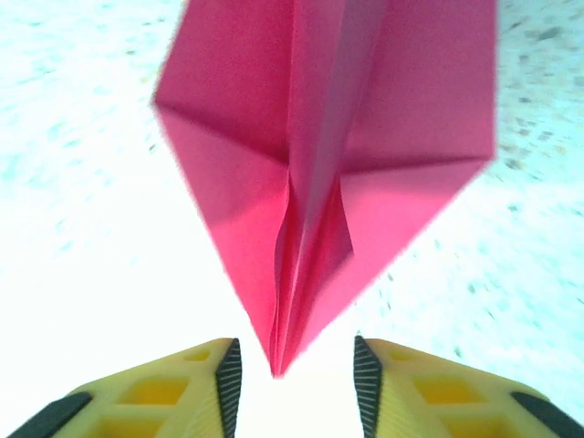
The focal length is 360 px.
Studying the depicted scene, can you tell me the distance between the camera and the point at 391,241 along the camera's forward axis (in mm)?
140

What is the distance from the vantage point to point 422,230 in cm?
14.3

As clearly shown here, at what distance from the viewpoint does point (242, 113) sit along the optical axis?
0.370 feet

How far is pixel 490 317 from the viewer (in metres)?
0.155

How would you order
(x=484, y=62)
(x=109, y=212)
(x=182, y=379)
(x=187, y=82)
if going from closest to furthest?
(x=182, y=379) < (x=187, y=82) < (x=484, y=62) < (x=109, y=212)

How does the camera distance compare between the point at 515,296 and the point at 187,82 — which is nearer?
the point at 187,82

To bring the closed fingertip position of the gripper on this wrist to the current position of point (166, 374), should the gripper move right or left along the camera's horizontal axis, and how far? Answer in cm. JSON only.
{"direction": "left", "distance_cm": 2.7}

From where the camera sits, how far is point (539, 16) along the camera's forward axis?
0.120 metres

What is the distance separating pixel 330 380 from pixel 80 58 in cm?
17.2

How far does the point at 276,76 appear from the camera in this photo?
115 mm

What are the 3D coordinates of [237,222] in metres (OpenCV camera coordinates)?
(-0.019, 0.000, 0.124)

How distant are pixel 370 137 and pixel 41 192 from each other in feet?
0.445

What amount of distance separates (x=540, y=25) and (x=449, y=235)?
79mm

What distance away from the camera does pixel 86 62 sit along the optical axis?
0.432ft

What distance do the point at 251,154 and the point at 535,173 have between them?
0.108m

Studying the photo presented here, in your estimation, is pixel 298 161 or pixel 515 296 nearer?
pixel 298 161

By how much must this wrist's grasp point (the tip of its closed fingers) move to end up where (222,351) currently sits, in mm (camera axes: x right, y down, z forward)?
(-17, -5, -13)

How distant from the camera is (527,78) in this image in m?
0.126

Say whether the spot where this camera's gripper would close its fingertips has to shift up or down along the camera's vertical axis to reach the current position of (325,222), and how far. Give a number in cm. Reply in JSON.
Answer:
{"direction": "up", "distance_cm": 3.5}

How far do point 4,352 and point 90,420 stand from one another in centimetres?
16.5

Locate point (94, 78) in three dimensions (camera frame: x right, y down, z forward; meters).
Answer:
(-0.075, -0.055, 0.133)

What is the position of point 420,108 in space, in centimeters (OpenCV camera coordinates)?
(4.5, -4.0, 12.5)

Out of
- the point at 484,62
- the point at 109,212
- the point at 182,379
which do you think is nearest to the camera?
the point at 182,379

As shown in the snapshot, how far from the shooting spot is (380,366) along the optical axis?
0.239 ft

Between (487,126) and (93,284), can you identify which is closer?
(487,126)

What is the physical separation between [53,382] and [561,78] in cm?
25.9

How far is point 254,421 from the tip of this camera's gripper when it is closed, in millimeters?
111
